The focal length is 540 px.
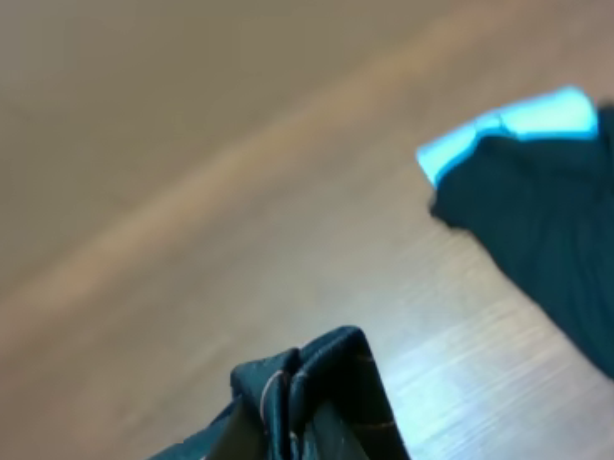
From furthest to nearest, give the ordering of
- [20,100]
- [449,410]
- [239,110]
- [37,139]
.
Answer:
[239,110], [37,139], [20,100], [449,410]

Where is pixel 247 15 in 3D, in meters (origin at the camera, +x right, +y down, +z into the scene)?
(-0.067, -0.244, 0.602)

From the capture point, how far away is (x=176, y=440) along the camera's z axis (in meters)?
0.57

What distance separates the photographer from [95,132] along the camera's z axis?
2.039 ft

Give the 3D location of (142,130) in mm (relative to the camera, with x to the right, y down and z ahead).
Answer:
(-202, -122, 654)

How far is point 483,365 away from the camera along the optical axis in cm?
51.9

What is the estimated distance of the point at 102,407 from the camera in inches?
24.33

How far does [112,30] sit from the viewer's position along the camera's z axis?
1.776 ft

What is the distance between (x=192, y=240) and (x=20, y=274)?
263 millimetres

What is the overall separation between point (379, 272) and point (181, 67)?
0.32 m

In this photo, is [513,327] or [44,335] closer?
[513,327]

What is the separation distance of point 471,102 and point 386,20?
0.16m

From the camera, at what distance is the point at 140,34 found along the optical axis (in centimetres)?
55.8

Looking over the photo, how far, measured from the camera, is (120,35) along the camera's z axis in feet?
1.80

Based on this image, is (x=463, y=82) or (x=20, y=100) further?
(x=463, y=82)

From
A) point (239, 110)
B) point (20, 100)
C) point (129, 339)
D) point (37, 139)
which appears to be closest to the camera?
point (20, 100)

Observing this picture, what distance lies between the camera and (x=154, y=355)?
24.69 inches

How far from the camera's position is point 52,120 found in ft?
1.92

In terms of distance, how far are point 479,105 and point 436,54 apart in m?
0.10

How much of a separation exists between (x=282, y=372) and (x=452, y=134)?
589 mm

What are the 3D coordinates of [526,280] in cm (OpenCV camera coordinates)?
(20.8, 4.8, 52.4)

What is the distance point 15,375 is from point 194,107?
1.336 feet

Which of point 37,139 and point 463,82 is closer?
point 37,139
